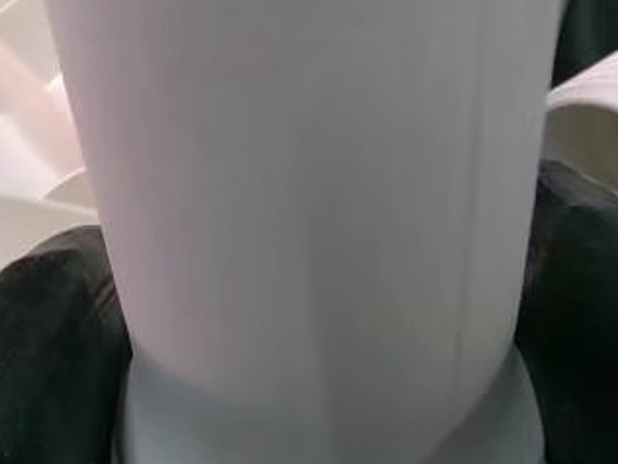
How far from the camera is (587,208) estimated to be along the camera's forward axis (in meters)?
0.073

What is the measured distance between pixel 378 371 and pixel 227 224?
0.055ft

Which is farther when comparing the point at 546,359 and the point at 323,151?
the point at 546,359

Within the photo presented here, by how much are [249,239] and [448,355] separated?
0.063ft

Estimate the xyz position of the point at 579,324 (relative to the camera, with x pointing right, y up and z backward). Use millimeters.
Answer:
(22, -7, -68)

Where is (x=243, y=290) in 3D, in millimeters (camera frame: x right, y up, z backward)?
(-5, -4, -57)

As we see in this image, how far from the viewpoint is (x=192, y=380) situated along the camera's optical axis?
0.208 feet

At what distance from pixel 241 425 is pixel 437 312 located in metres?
0.018

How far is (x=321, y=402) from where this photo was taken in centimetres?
6.2

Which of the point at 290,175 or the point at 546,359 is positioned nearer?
the point at 290,175

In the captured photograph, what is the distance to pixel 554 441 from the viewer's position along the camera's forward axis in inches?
2.93

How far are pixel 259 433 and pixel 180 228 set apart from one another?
0.019 metres

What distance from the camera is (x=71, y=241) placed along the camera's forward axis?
0.251ft

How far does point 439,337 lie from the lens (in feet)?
0.201

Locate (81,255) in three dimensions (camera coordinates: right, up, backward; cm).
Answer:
(-2.2, -0.2, -7.4)

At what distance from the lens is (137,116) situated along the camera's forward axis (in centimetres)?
5.3

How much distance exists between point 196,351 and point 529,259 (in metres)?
0.031

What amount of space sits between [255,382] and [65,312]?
1.8cm

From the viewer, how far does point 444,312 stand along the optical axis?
0.197ft

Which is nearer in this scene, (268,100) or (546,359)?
(268,100)

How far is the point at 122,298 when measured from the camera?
6.6 centimetres
